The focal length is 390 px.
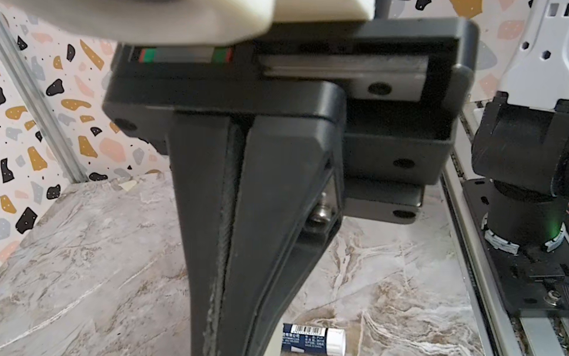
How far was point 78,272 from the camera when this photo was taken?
1.828 ft

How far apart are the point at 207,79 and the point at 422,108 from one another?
2.38 inches

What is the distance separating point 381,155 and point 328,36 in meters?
0.040

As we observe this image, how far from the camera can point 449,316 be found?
1.338 feet

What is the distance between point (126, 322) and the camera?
1.502ft

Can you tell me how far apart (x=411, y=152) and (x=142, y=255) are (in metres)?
0.516

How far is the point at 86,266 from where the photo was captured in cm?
56.4

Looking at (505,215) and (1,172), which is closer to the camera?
(505,215)

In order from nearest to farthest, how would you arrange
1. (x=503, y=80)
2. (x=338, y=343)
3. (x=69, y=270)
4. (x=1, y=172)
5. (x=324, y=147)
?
(x=324, y=147), (x=338, y=343), (x=503, y=80), (x=69, y=270), (x=1, y=172)

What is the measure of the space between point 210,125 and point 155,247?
1.675 feet

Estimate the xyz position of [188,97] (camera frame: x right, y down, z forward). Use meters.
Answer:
(-0.028, -0.021, 0.113)

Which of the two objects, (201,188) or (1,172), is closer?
(201,188)

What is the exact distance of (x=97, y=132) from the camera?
0.815 meters

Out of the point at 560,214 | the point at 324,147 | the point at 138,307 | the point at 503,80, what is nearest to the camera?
the point at 324,147

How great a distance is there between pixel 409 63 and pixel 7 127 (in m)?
0.824

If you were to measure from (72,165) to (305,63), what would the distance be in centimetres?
87.1

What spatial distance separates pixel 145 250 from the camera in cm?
57.1

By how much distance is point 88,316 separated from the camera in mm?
479

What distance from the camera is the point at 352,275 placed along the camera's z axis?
1.534 ft

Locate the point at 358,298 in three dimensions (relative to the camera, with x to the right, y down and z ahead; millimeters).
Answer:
(78, 125, 440)

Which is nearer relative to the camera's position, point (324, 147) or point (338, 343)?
point (324, 147)

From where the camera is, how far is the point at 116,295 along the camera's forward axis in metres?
0.504

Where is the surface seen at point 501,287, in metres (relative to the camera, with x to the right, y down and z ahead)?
(0.208, 0.104, 0.419)
